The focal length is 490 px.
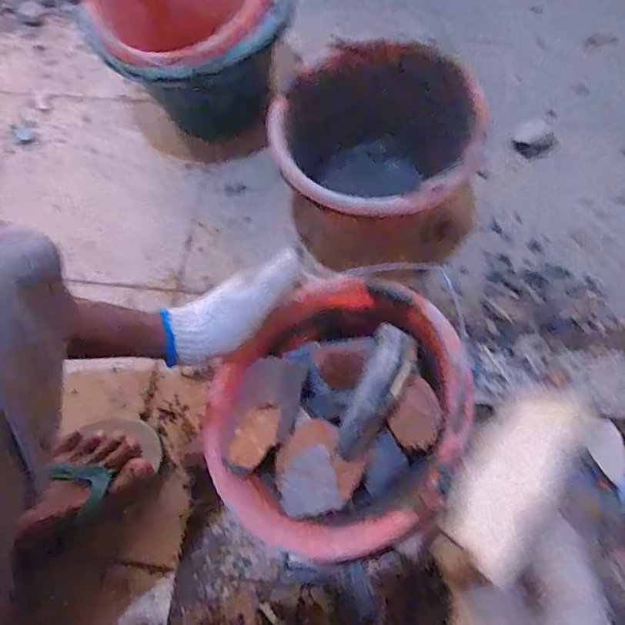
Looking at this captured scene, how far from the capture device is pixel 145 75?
0.590 m

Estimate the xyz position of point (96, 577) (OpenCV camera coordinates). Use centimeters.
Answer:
(-23.3, 28.6, 52.5)

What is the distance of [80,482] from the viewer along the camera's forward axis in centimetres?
54.3

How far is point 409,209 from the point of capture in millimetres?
514

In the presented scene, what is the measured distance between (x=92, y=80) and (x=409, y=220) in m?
0.579

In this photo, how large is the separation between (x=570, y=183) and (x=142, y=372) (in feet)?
2.115

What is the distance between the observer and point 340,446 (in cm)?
45.4

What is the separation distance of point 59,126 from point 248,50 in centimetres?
38.3

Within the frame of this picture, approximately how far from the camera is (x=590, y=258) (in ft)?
2.131

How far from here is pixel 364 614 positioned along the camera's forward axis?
0.517 m

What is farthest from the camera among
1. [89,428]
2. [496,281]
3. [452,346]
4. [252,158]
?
[252,158]

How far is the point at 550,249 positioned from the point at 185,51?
52.8 cm

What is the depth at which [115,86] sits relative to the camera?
0.800m

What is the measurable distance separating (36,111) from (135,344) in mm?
573

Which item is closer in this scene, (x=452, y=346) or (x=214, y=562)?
(x=452, y=346)

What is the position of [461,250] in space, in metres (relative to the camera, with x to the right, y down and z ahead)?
(0.201, -0.083, 0.656)

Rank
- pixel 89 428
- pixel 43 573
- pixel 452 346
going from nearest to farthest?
pixel 452 346 → pixel 43 573 → pixel 89 428

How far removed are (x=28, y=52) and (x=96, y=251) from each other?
1.376 ft

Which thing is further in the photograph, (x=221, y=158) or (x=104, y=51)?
(x=221, y=158)

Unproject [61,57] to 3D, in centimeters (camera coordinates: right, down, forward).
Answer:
(-43.1, -43.8, 83.6)

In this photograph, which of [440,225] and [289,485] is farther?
[440,225]

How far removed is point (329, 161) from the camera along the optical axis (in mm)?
676

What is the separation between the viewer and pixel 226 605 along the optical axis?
0.532 meters
